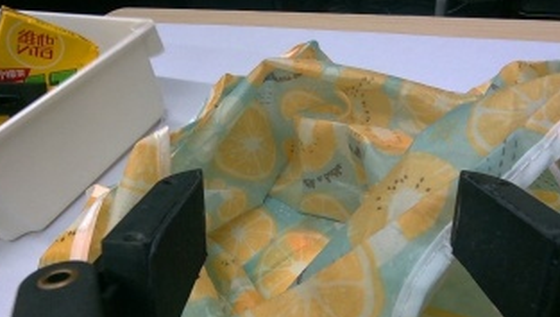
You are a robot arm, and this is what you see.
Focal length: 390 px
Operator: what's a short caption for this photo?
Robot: gripper over a crumpled fruit-print bag
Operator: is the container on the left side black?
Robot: no, the container on the left is white.
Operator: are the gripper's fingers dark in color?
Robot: yes, they're black
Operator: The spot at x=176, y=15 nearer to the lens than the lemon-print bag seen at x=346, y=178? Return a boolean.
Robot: False
